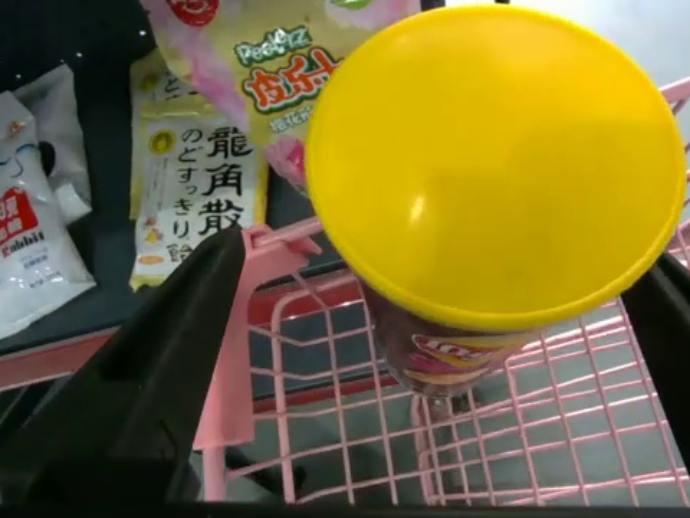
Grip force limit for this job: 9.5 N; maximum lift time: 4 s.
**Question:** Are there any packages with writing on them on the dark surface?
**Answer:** Yes, there are several packages with writing on the dark surface.

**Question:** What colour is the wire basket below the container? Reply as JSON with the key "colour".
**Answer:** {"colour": "pink"}

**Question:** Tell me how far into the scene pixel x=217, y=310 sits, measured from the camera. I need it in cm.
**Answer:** 10.8

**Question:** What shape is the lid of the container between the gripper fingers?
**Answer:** The lid is round.

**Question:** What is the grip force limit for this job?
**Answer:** 9.5 N

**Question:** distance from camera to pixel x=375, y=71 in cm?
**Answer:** 9.1

